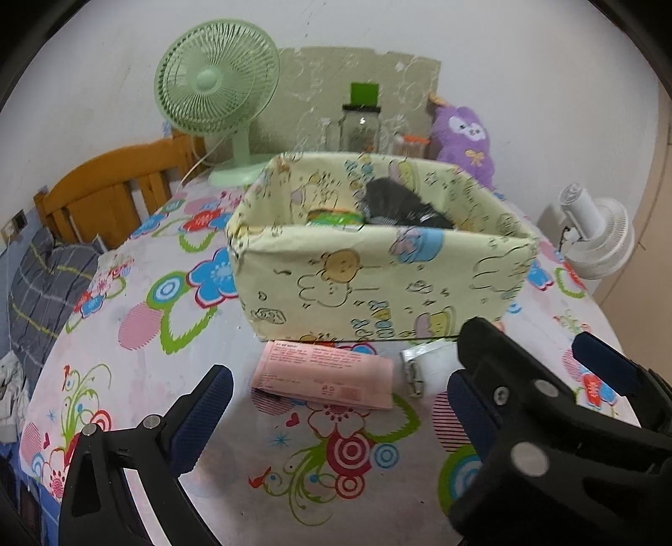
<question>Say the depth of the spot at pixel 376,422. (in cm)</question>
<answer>14.9 cm</answer>
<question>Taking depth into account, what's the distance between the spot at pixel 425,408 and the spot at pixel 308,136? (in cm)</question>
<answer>59.2 cm</answer>
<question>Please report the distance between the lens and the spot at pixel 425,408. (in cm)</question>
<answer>15.5 cm</answer>
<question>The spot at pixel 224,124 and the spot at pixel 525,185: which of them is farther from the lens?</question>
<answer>the spot at pixel 525,185</answer>
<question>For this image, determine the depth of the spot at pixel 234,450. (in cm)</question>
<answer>13.0 cm</answer>
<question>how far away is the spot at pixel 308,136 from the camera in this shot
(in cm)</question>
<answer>52.3 cm</answer>
